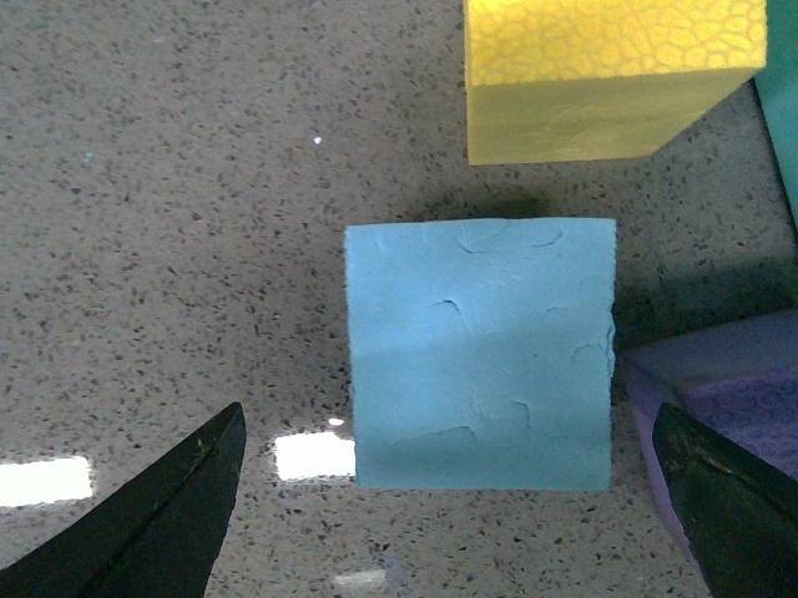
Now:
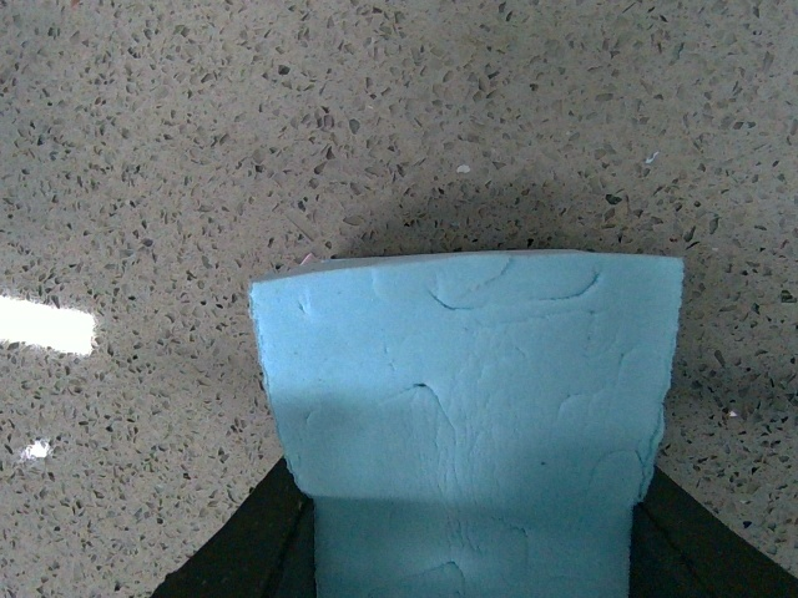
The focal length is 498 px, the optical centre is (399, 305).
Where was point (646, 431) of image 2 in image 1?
moved
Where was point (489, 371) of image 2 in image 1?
moved
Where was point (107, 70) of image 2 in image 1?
out of view
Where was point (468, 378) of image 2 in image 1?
moved
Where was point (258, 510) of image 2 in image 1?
on the gripper
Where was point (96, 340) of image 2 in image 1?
out of view
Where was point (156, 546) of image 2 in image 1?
out of view
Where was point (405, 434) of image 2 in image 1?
moved
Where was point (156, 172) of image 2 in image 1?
out of view
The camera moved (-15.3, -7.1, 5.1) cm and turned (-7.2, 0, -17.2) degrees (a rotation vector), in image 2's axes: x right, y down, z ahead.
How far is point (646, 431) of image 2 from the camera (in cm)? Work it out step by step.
In image 1: it moved, so can't triangulate
Depth by eye ≈ 6.7 cm
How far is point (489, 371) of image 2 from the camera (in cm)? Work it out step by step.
In image 1: it moved, so can't triangulate
Depth by eye ≈ 6.7 cm
